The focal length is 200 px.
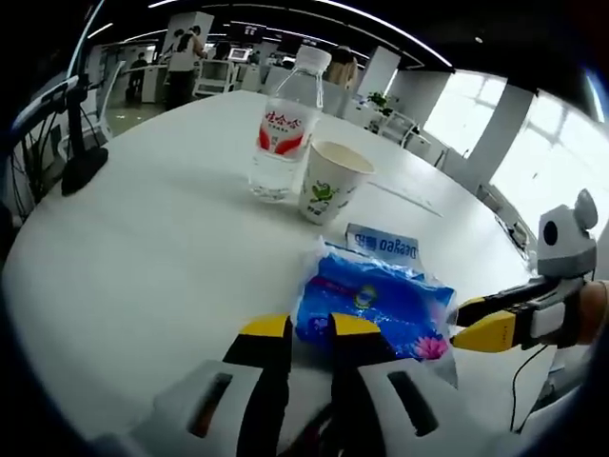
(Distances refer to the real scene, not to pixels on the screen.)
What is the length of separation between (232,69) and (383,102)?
2.497m

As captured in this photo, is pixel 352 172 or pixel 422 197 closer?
pixel 352 172

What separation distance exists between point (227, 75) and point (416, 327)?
2.805m

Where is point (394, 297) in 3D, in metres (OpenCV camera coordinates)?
(0.065, 0.055, 0.139)

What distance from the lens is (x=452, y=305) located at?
136mm

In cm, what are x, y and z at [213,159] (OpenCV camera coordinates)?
(-14.4, -9.9, 26.3)

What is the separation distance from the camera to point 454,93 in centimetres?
260.2

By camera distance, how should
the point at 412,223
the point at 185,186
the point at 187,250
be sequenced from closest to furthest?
the point at 187,250
the point at 185,186
the point at 412,223

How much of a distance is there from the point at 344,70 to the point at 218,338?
8.813ft

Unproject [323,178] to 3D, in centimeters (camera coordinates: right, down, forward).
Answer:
(1.2, -4.6, 19.2)

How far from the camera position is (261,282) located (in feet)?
0.522

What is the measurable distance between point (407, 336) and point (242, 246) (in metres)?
0.161

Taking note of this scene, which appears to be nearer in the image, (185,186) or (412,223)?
(185,186)

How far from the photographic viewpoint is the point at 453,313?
0.441 feet

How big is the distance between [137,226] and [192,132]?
0.810ft

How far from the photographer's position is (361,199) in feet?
1.045

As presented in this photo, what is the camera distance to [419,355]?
0.110m

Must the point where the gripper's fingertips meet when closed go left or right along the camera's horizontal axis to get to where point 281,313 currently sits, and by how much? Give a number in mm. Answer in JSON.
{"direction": "left", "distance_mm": 20}

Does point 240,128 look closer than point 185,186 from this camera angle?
No

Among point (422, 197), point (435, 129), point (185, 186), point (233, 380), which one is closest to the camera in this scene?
point (233, 380)

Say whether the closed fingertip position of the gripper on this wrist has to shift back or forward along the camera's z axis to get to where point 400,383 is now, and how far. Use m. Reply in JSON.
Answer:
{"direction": "back", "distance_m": 0.077}

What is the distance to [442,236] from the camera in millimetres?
343

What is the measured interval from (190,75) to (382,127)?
298.5cm

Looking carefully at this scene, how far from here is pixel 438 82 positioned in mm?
3035

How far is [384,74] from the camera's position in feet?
13.332

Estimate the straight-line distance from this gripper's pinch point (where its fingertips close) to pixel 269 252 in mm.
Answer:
74

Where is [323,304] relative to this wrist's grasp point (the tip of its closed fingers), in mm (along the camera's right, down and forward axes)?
(11, 1, 1)
